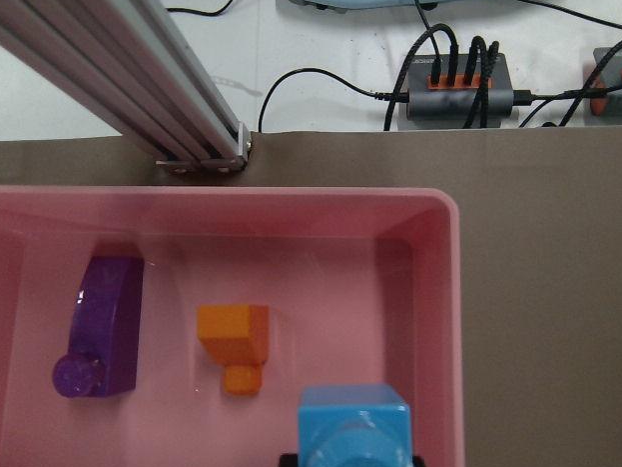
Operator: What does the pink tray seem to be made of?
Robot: It seems to be made of plastic.
Operator: how far away is the point at (331,356) from the camera in this shot
Round it.
Robot: 32 cm
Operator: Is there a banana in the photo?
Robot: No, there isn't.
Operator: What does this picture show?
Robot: A pink tray holding purple and orange block-like objects, with a blue one at the bottom edge, sits on a brown surface near a metal post and some black cables.
Operator: What's the camera's distance to the point at (37,157)? Round it.
Robot: 38 cm
Operator: between the small blue block at (352,427) and the point at (568,285) which is further from camera
Robot: the point at (568,285)
Operator: Based on this photo, what's the distance between the point at (331,356) and the small blue block at (352,427)? Round it.
Robot: 18 cm
